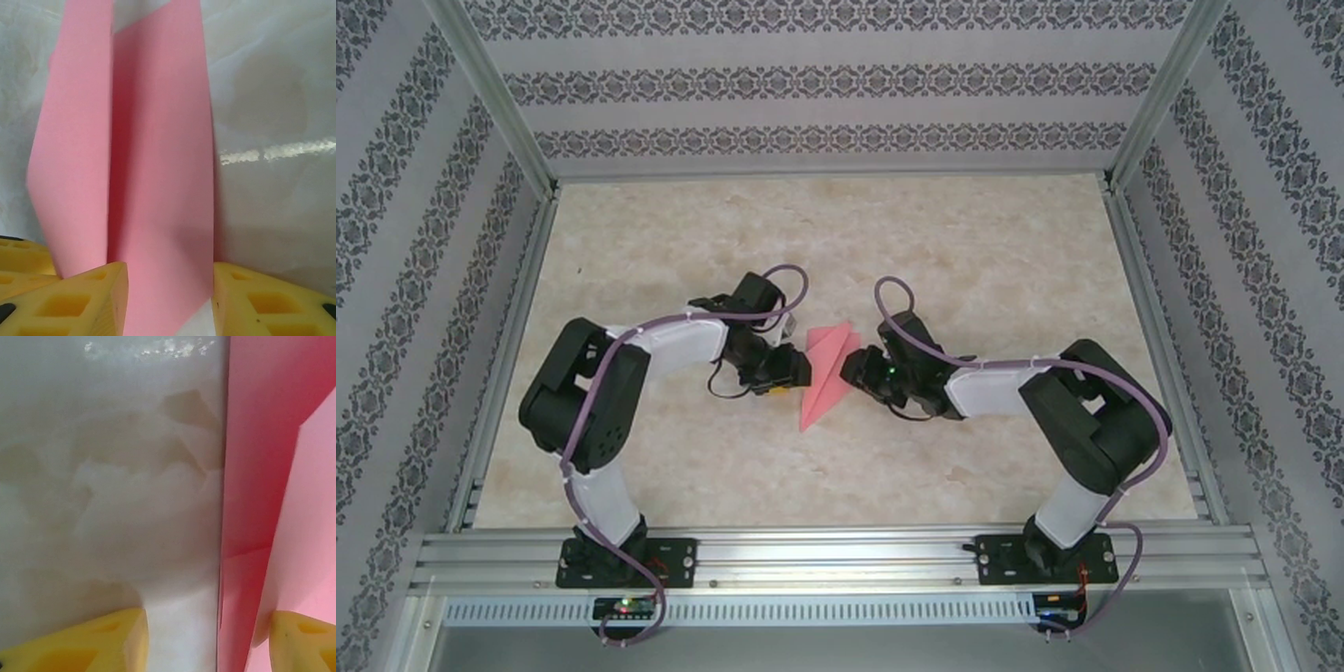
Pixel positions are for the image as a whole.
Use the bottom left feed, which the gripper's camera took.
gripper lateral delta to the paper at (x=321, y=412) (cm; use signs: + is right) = 2.9
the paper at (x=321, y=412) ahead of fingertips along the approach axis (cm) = 2.4
